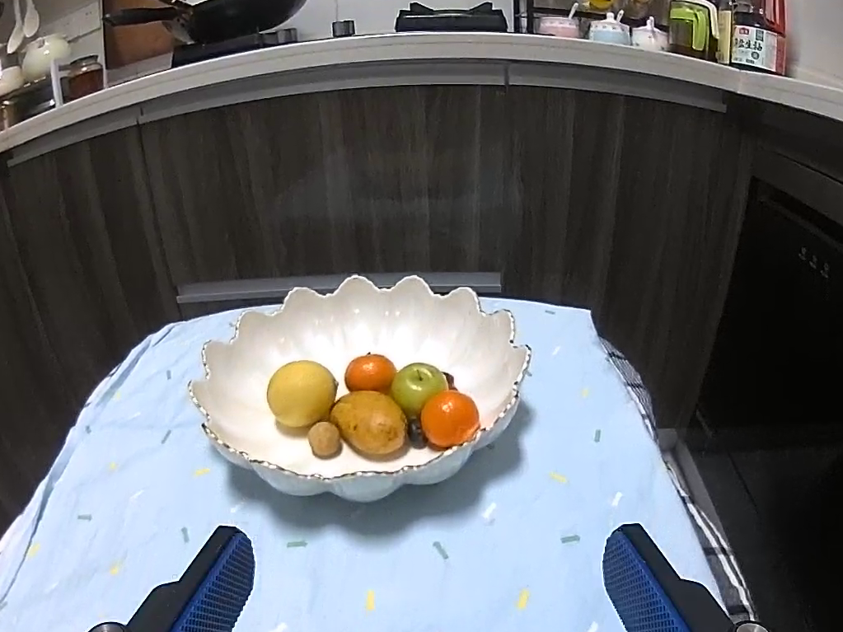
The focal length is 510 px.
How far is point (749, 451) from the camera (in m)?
0.73
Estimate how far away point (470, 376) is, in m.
0.47
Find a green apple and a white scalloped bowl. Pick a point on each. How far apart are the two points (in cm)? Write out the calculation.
Green apple: at (418, 382), depth ~ 41.2 cm
White scalloped bowl: at (404, 323), depth ~ 52.0 cm
Gap across the image ~ 6.5 cm
Depth gap = 52.0 - 41.2 = 10.8 cm
Total distance = sqrt(gap across the image**2 + depth gap**2) = sqrt(6.5**2 + 10.8**2) = 12.6 cm
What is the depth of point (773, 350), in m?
0.64
